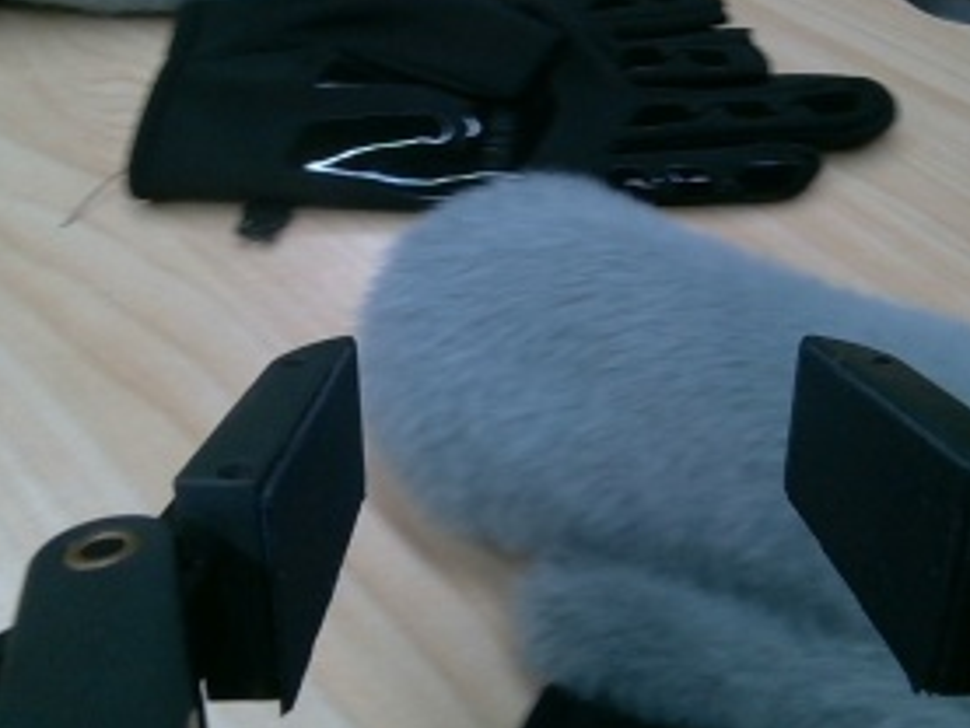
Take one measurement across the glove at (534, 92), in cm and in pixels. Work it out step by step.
Physical size ≈ 21.8 cm
Endpoints: (151, 97), (883, 88)
Size in pixels = √((883 - 151)² + (97 - 88)²) = 732 px
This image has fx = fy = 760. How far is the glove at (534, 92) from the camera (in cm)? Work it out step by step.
Depth = focal length × physical size / size in pixels = 760 × 21.8 / 732 = 22.6 cm
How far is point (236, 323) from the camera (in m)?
0.197
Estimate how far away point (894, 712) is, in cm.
10.9
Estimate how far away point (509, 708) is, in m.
0.146
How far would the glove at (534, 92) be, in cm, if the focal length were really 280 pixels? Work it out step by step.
Depth = focal length × physical size / size in pixels = 280 × 21.8 / 732 = 8.3 cm
